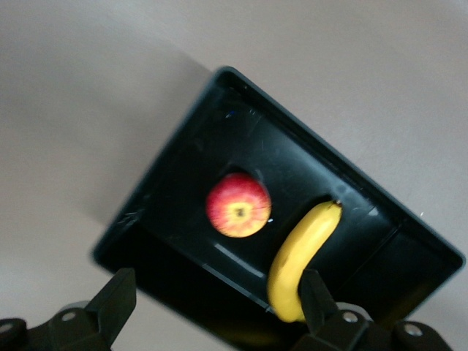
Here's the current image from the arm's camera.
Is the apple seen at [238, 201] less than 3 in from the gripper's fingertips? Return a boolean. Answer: False
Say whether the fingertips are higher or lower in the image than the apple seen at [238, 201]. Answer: Lower
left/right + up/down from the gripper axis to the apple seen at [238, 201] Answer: 0.5 in right; 1.0 in up
